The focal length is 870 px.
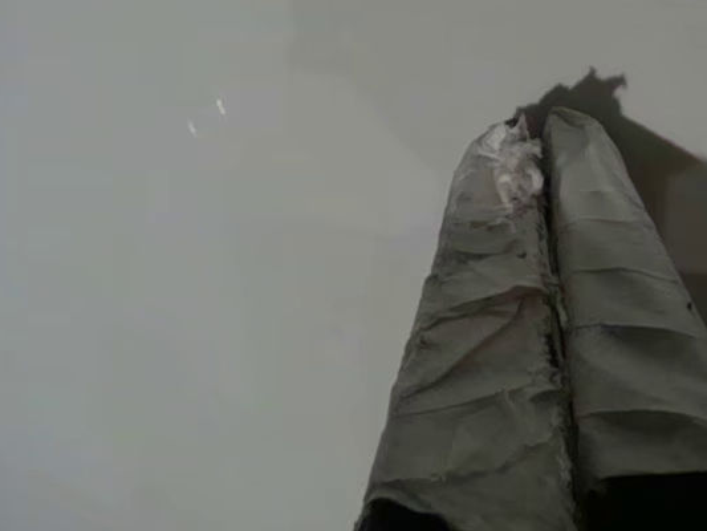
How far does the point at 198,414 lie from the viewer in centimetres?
30.4

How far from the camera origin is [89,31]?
0.258m

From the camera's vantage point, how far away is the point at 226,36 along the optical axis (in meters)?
0.226

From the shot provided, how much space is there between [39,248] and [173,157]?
0.087m

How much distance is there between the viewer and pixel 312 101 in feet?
0.715

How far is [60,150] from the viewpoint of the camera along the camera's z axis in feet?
0.948

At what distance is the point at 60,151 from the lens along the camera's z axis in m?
0.289

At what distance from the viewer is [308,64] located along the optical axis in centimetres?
21.3

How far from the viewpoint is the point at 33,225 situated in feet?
1.028

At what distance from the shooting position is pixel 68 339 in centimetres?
33.3

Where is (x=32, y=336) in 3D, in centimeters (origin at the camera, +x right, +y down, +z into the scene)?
(-12.0, 2.6, 34.4)

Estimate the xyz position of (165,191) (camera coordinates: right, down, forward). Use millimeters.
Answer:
(-55, -23, 265)

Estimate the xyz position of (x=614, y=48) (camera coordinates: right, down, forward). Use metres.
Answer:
(0.053, -0.044, 0.166)
